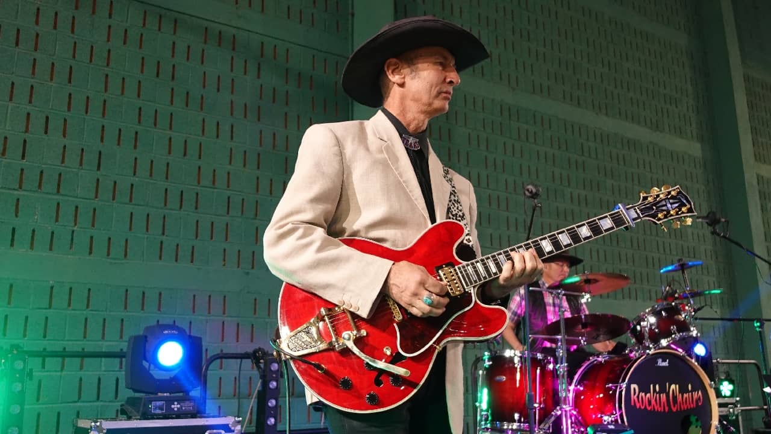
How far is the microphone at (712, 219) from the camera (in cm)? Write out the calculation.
Edges: (696, 217), (727, 221)
Physical size parallel to the image plane ≈ 26.7 cm
Apparent size = √((727 − 696)² + (221 − 217)²) = 31 px
Focal length ≈ 650 px
Depth = focal length × physical size / apparent size = 650 × 26.7 / 31 = 559.8 cm
